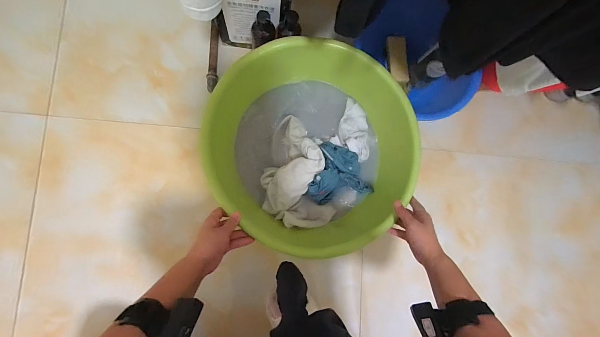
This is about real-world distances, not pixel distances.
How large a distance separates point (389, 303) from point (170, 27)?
93.2 centimetres

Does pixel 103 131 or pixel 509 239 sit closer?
pixel 103 131

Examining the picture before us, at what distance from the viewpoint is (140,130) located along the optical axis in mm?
660

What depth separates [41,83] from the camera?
620mm

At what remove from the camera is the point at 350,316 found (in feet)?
2.199

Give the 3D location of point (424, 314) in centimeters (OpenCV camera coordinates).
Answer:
(19.8, 23.2, 41.4)

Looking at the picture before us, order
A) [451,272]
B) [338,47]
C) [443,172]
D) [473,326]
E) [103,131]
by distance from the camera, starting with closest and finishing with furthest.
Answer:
1. [473,326]
2. [451,272]
3. [338,47]
4. [103,131]
5. [443,172]

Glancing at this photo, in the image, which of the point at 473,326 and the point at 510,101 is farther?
the point at 510,101

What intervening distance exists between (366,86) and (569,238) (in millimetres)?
795

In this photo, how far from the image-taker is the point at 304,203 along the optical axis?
64.1cm

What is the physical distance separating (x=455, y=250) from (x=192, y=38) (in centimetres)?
89.4

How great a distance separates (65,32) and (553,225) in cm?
145.2

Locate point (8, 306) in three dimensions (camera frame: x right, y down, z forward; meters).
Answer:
(-0.669, 0.318, 0.599)

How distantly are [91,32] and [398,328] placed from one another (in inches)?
43.21

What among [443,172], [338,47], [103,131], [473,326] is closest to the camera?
[473,326]

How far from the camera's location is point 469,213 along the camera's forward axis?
74.3 cm

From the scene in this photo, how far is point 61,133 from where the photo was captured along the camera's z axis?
62.4cm

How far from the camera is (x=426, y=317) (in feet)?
1.349

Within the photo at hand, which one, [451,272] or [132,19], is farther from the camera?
[132,19]

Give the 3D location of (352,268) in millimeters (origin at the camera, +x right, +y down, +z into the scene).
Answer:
(139, 266, 689)

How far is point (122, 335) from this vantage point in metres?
0.303

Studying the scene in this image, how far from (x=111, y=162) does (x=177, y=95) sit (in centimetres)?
23.0

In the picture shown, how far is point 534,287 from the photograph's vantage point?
2.518 ft
